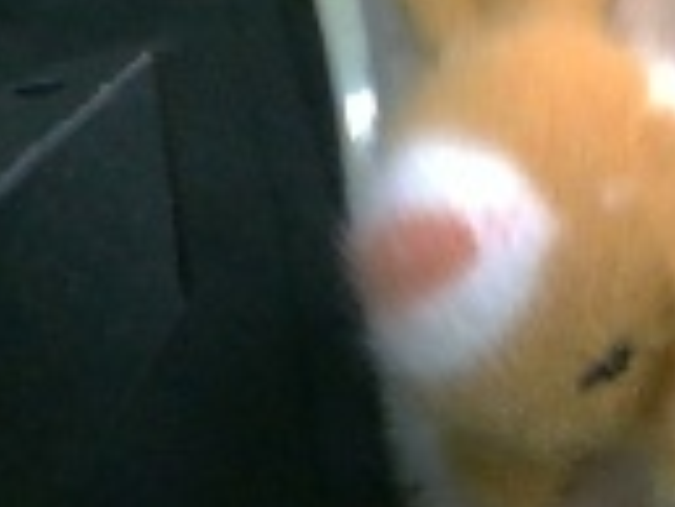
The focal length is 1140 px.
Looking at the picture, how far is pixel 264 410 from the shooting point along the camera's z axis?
133 mm

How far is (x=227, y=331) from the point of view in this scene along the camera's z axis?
0.434ft

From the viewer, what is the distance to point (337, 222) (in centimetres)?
14.3

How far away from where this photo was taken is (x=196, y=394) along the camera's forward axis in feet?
0.425

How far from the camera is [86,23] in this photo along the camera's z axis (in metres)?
0.131

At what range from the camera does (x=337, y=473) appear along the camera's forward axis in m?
0.136

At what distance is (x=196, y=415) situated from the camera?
0.425 ft

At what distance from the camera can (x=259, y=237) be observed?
13.5cm

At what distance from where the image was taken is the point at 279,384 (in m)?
0.135
